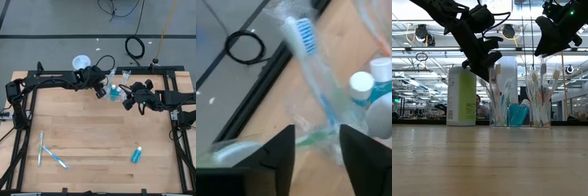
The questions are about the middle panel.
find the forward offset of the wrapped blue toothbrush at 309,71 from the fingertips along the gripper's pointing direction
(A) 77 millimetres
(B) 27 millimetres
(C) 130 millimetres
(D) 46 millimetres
D
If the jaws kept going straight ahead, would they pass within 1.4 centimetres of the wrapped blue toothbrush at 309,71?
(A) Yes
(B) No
B
